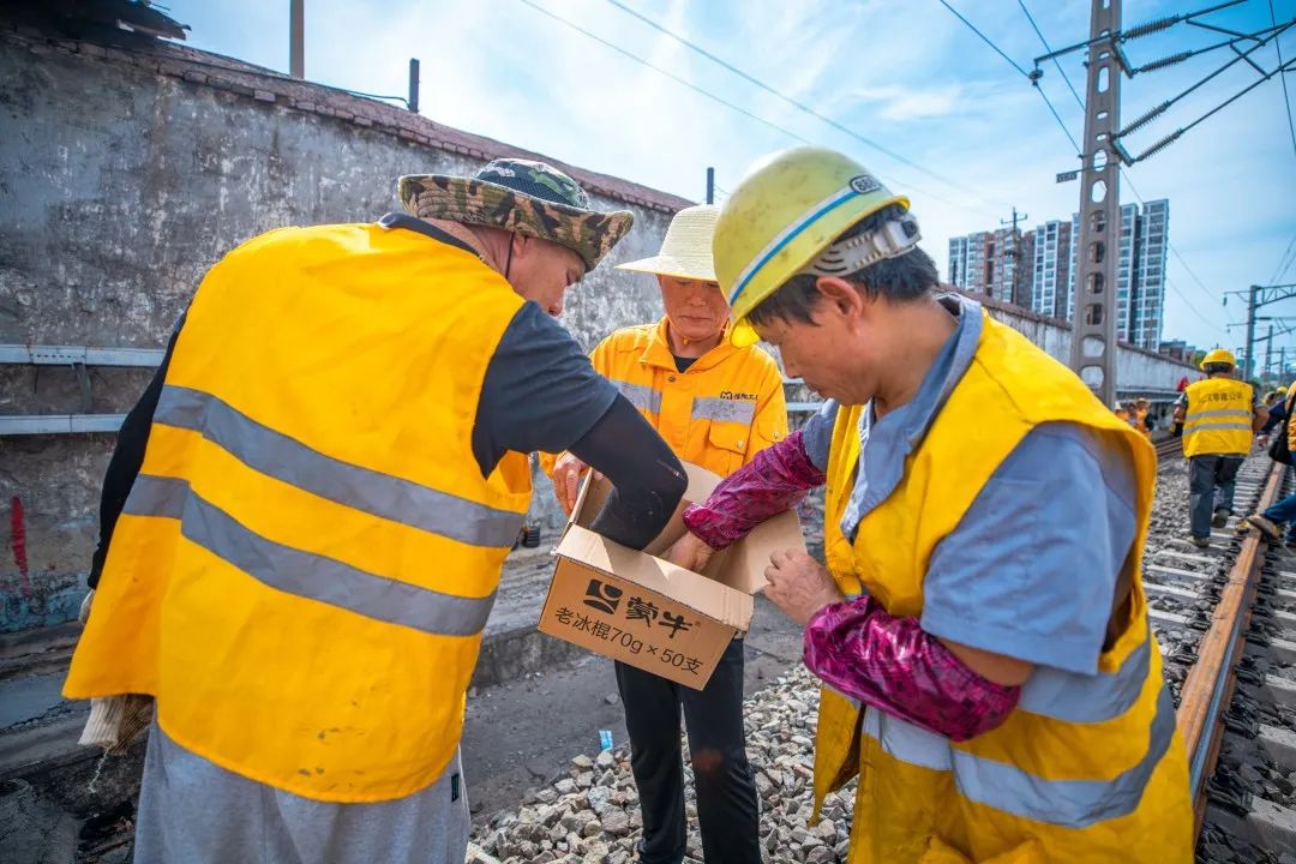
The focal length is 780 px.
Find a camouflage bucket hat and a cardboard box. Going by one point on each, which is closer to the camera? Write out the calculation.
Camouflage bucket hat: pixel (519, 207), depth: about 111.5 cm
Cardboard box: pixel (659, 591), depth: about 125.8 cm
Depths: 111.5 < 125.8
Closer: camouflage bucket hat
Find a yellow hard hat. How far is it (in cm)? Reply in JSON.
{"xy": [789, 223], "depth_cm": 98.1}
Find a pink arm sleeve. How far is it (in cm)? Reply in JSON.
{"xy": [901, 670], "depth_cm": 90.5}
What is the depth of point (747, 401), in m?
1.812
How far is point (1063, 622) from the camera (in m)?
0.839
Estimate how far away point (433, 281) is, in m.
0.987
